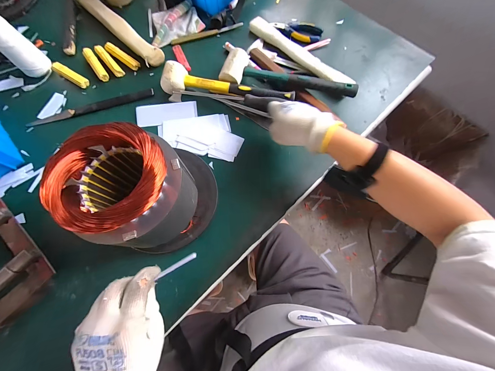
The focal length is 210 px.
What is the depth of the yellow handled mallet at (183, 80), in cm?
44.1
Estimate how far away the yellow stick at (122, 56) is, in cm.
50.0
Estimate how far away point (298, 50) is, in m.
0.48
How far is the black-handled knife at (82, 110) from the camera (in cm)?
46.1
